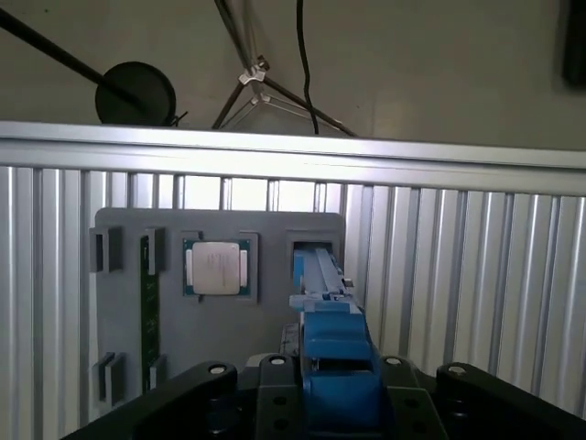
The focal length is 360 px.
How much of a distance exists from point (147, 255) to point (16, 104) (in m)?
1.154

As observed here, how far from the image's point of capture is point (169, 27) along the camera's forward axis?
1.077m

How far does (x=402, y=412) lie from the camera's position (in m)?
0.084

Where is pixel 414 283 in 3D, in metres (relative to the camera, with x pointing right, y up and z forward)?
(0.103, -0.050, 0.308)

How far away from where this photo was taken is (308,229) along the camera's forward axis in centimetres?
29.1

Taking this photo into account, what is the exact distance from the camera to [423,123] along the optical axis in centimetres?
109.7

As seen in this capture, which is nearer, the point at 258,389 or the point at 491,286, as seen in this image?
the point at 258,389

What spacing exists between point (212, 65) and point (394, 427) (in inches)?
45.66

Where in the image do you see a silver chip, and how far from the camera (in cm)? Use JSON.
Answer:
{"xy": [217, 267], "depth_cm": 28.5}

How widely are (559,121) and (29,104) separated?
1618mm

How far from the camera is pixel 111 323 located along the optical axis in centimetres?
29.6

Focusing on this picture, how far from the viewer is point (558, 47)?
1.092 metres

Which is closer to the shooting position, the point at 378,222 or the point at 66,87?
the point at 378,222

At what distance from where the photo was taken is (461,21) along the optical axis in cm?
109.0

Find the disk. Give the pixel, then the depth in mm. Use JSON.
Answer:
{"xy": [337, 338], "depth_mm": 111}

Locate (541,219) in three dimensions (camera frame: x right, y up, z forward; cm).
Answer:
(21.3, 0.5, 30.8)

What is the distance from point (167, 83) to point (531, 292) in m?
1.055

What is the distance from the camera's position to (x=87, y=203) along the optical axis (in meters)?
0.301

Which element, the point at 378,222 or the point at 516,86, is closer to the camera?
the point at 378,222
